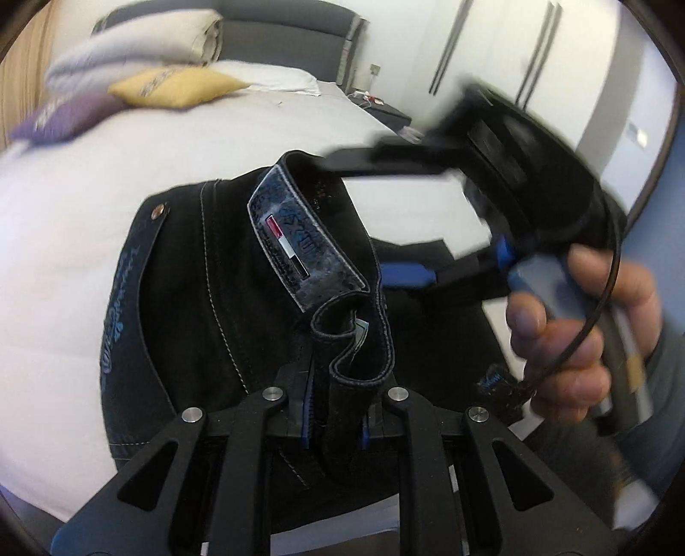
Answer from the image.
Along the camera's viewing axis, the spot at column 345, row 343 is 8.4 centimetres out.
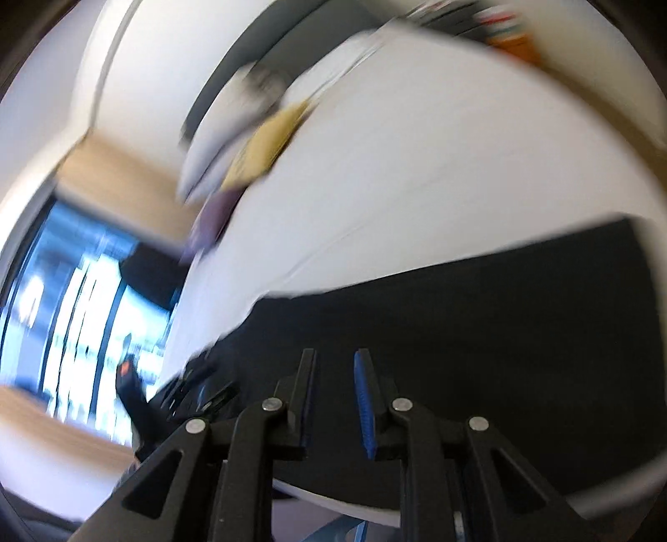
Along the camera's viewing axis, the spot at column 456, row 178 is 23.7 centimetres out.
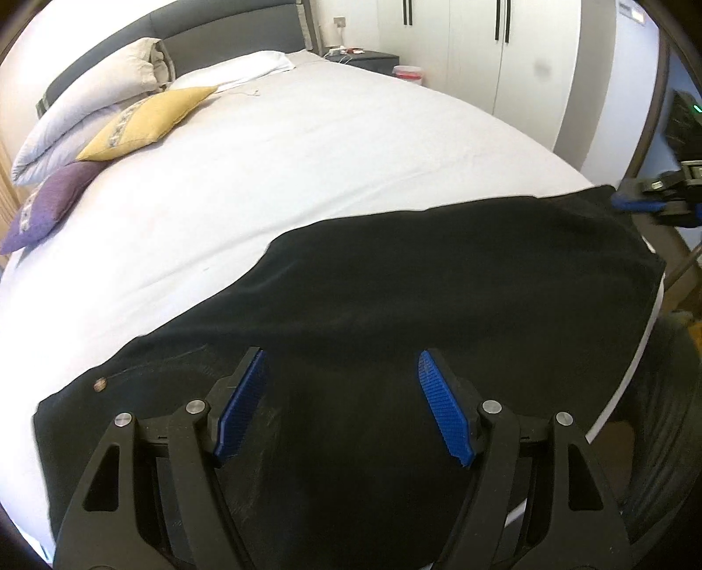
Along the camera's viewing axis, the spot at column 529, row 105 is 90.9 centimetres out.
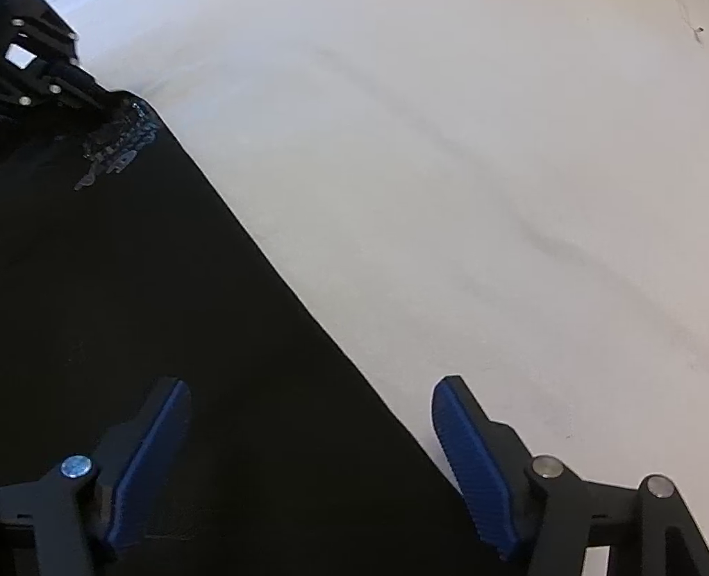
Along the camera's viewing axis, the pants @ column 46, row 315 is 17.2 centimetres out.
